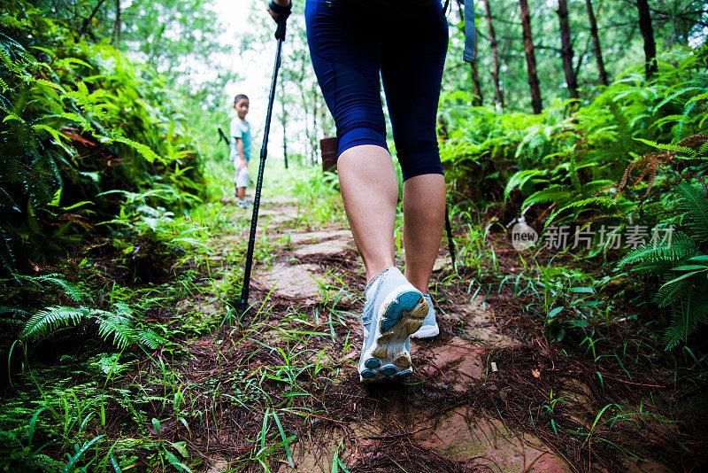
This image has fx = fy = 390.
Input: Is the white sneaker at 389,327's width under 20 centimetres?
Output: yes
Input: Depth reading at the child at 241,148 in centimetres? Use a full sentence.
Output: The estimated depth of the child at 241,148 from the camera is 349.5 centimetres.
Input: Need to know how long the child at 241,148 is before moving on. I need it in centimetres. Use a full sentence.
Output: Physically, the child at 241,148 is about 102.9 centimetres in length.
